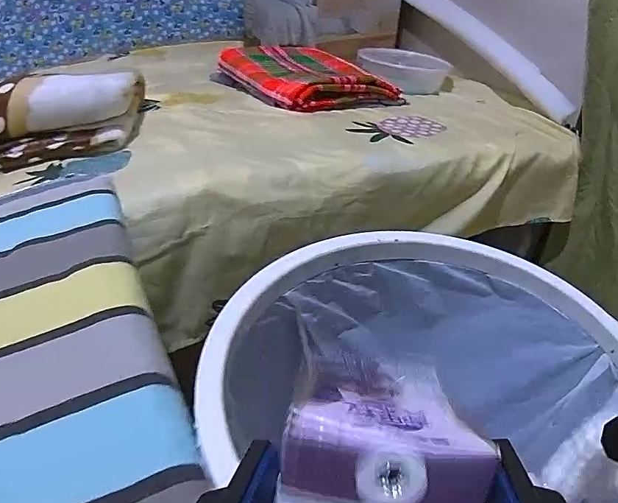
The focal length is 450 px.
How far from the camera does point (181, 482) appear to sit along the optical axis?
0.147 meters

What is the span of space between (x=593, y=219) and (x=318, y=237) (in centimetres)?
61.1

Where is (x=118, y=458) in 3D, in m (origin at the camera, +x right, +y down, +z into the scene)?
(-0.078, 0.076, 0.153)

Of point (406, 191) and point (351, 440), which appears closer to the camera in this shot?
point (351, 440)

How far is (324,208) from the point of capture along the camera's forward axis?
56.8 cm

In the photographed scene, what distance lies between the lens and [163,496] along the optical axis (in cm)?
14.2

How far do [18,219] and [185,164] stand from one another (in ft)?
0.901

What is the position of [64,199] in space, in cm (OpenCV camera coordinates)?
(-19.5, -4.9, 32.3)

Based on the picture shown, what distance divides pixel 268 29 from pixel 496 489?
1.336m

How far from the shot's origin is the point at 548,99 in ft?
2.800

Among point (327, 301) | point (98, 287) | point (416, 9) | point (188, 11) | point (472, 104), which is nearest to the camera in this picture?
point (98, 287)

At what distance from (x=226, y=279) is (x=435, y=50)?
0.954 meters

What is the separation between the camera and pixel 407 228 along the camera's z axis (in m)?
0.664

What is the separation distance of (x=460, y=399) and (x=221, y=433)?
19.3 cm

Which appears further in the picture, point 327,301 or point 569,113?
point 569,113

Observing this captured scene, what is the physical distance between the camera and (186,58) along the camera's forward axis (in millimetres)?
1143

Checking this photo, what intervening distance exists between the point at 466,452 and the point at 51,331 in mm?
209

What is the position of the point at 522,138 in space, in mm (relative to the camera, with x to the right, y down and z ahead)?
(383, -224, 756)

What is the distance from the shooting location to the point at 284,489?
91mm

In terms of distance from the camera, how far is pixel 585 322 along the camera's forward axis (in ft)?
0.781

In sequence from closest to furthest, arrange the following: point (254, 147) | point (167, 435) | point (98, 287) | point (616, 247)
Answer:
point (167, 435), point (98, 287), point (254, 147), point (616, 247)

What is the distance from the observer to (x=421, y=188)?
0.639 metres

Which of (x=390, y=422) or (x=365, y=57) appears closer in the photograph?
(x=390, y=422)
